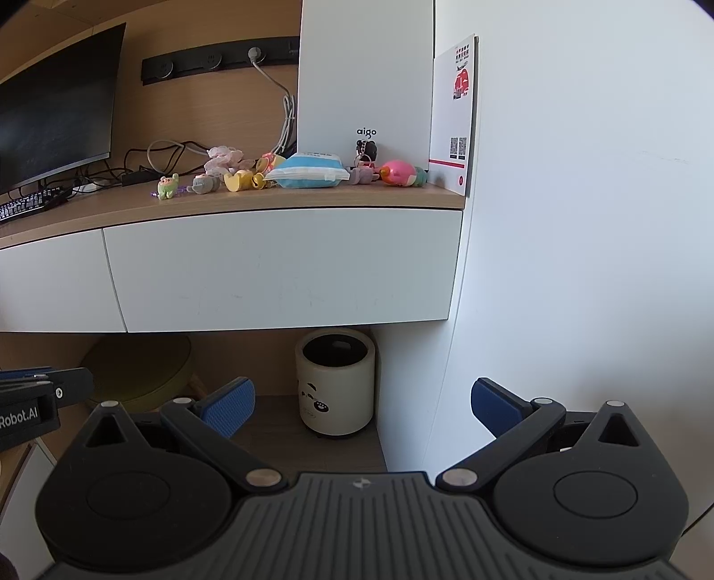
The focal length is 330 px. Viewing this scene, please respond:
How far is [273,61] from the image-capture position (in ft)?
2.375

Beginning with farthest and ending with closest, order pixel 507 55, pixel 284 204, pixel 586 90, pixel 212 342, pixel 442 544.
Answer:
pixel 212 342 > pixel 284 204 > pixel 507 55 > pixel 586 90 > pixel 442 544

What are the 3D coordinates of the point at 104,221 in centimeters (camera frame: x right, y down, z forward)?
(-32.4, -9.8, 32.5)

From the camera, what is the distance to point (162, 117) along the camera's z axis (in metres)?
0.741

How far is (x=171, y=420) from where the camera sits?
0.237 ft

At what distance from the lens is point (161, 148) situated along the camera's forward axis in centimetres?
77.9

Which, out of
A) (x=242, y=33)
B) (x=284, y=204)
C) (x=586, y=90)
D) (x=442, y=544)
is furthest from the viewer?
(x=242, y=33)

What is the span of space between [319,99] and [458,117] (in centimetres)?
21.3

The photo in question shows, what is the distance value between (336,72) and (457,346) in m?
0.448

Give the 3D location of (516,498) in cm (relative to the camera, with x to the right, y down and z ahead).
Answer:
(2.8, 3.5, 4.6)

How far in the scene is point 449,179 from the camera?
16.62 inches

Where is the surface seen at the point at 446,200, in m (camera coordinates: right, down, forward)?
(0.110, -0.121, 0.392)

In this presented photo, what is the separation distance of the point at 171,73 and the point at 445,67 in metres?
0.786

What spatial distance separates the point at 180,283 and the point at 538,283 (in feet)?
1.324

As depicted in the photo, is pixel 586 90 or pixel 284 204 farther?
pixel 284 204

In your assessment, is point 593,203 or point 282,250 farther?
point 282,250

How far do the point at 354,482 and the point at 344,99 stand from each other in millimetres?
517

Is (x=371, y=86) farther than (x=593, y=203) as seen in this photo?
Yes

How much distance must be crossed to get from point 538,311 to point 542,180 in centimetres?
11.7

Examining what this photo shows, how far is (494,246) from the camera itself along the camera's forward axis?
0.336m

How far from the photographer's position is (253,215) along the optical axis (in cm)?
36.5

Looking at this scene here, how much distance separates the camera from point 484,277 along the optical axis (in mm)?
364

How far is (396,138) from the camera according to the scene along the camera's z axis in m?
0.481
